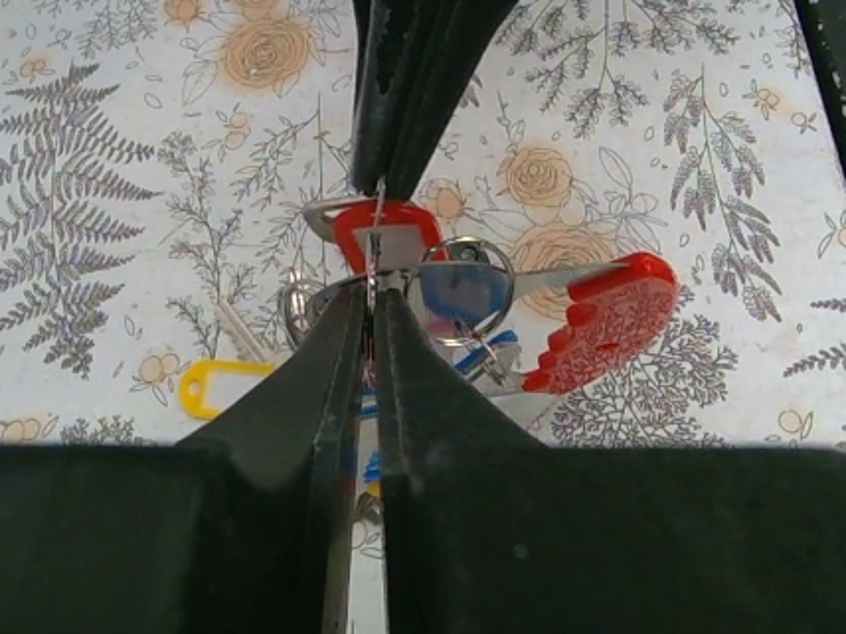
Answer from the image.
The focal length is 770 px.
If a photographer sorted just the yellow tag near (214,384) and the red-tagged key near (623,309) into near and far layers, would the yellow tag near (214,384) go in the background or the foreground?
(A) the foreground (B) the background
(B)
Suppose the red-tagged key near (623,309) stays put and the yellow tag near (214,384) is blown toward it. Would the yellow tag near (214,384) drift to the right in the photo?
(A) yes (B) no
(A)
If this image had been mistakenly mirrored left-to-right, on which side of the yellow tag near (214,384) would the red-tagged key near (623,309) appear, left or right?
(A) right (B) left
(B)
